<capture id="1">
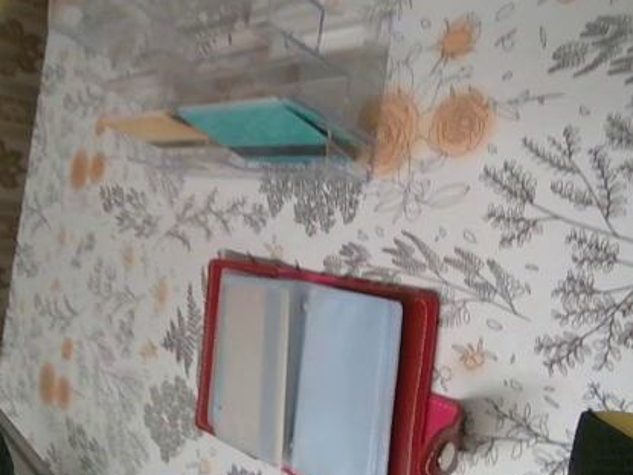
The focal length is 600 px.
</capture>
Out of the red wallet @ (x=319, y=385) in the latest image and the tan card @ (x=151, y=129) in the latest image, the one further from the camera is the tan card.
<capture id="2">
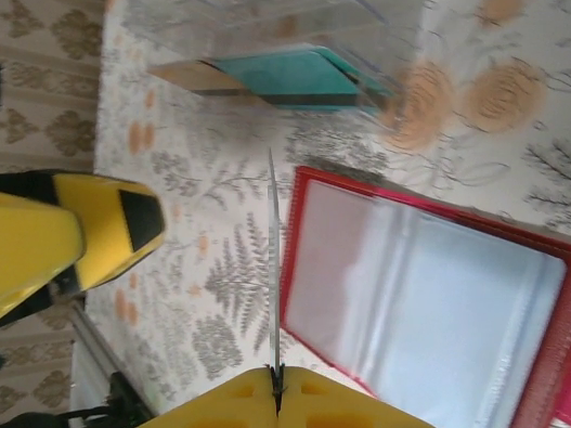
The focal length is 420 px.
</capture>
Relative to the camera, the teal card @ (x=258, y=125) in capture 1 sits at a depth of 28.6 centimeters.
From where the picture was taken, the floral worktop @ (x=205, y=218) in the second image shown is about 35.4 centimeters away.
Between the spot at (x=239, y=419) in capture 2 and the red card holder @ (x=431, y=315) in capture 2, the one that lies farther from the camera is the red card holder @ (x=431, y=315) in capture 2.
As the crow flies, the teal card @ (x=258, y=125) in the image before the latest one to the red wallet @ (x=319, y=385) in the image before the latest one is 12.9 centimeters.
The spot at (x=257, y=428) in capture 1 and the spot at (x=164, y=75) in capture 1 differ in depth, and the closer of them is the spot at (x=257, y=428) in capture 1.
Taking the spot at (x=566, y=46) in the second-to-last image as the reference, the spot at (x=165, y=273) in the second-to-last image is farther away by 19.1 centimeters.
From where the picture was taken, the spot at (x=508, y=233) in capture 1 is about 23.8 centimeters away.
